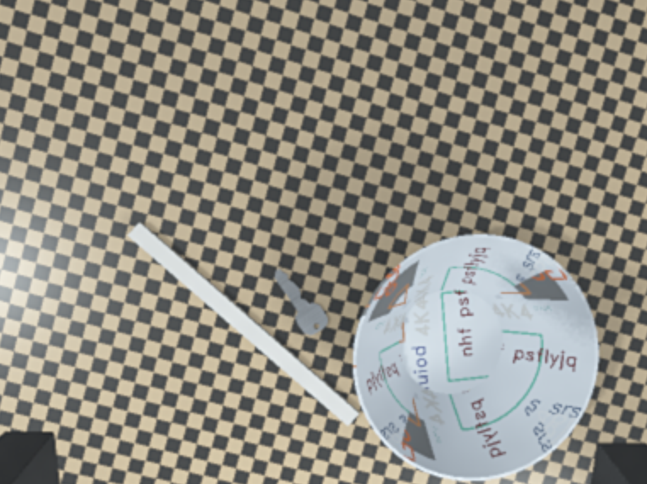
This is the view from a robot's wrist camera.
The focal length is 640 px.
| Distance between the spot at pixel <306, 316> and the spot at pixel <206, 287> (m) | 0.067 |
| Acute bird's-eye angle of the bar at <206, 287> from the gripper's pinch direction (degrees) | 41 |
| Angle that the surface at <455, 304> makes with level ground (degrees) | 0 |
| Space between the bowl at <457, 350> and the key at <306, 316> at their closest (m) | 0.041 |
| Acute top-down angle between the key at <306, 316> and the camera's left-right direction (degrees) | 56 |
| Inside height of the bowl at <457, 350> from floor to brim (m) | 0.058 |
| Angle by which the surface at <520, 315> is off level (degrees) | 58 |
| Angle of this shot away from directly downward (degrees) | 4 |
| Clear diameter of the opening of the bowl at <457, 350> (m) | 0.138 |
